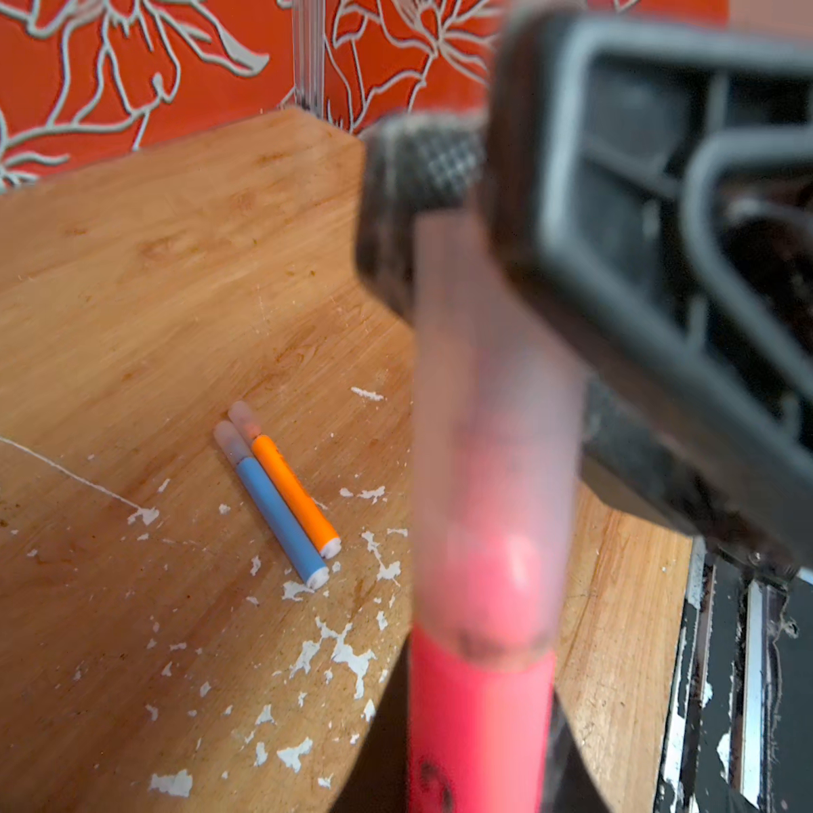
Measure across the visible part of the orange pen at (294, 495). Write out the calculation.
True size ~ 13.3 cm
Endpoints: (232, 405), (336, 554)
Size in pixels = sqrt((336 - 232)**2 + (554 - 405)**2) = 182 px
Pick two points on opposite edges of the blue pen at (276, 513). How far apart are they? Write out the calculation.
True size ~ 13.5 cm
Endpoints: (220, 422), (322, 586)
Size in pixels = sqrt((322 - 220)**2 + (586 - 422)**2) = 193 px
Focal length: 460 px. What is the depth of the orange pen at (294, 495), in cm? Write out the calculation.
Distance from the camera = focal length * true size / size in pixels = 460 * 13.3 / 182 = 33.6 cm
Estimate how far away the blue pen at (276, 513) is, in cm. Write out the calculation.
Distance from the camera = focal length * true size / size in pixels = 460 * 13.5 / 193 = 32.2 cm
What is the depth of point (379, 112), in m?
0.74
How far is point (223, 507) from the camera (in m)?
0.31
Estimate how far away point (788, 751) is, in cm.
29.6
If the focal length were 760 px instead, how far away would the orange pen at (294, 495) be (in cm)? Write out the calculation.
Distance from the camera = focal length * true size / size in pixels = 760 * 13.3 / 182 = 55.5 cm
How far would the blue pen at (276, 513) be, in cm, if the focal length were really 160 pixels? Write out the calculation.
Distance from the camera = focal length * true size / size in pixels = 160 * 13.5 / 193 = 11.2 cm
